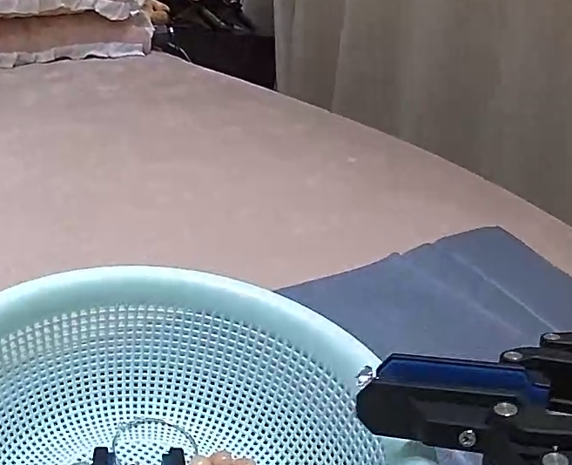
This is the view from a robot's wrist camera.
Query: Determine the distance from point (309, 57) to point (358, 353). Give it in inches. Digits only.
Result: 59.6
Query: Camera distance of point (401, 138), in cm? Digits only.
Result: 147.8
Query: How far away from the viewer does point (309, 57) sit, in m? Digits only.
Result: 1.622
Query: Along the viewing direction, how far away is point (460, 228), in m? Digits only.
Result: 0.601
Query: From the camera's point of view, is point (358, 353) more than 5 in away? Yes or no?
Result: yes
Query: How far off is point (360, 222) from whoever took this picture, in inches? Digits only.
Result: 21.6
